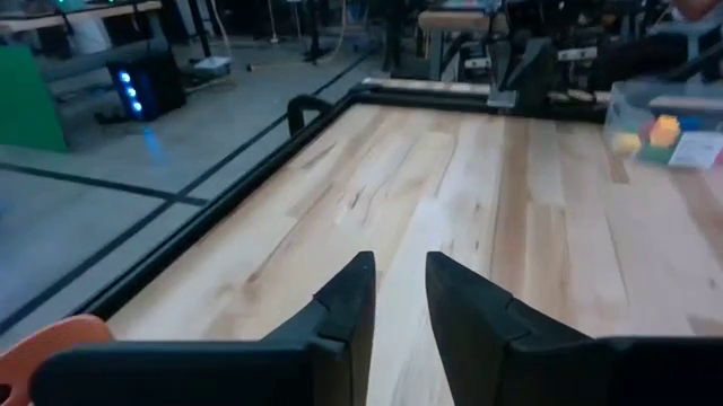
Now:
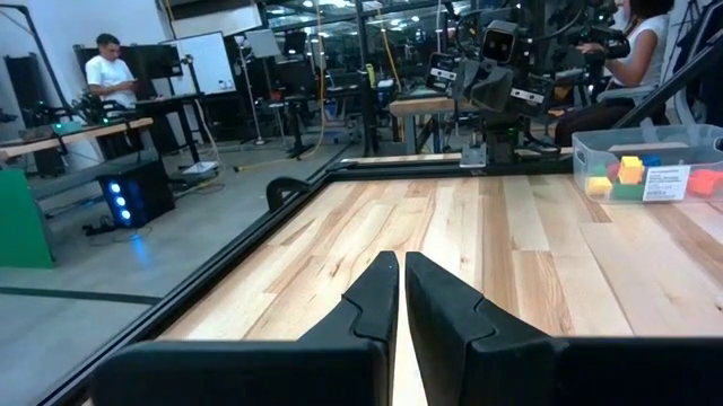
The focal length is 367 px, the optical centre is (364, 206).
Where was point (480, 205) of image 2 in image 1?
[502, 149]
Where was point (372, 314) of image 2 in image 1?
on the gripper
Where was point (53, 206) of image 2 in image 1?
[63, 90]
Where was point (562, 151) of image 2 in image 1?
[597, 99]
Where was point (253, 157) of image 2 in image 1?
[267, 56]
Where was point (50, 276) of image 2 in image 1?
[67, 162]
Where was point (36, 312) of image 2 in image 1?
[58, 195]
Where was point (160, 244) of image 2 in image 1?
[172, 140]
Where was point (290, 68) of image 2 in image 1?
out of view
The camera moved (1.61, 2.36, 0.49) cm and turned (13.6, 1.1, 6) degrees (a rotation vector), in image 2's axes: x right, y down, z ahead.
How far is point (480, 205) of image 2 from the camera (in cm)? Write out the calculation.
Same point in image 1: (502, 149)
Lens distortion: small
With the camera's turn undone = (502, 149) rotated by (-13.6, -1.1, -6) degrees = (490, 223)
Disparity in y = 223 − 205 = 18 px
Pixels from centre = 223 − 206 = 17 px
Depth = (focal length × move down − pixels from centre × move ahead) ÷ disparity = (367 × 2.36 − 17 × 0.49) ÷ 18 = (866.12 − 8.33) ÷ 18 = 857.79 ÷ 18 = 47.7 cm
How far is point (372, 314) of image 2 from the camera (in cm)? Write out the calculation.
Same point in image 1: it moves with the camera, so can't triangulate
Depth by eye ≈ 6.7 cm
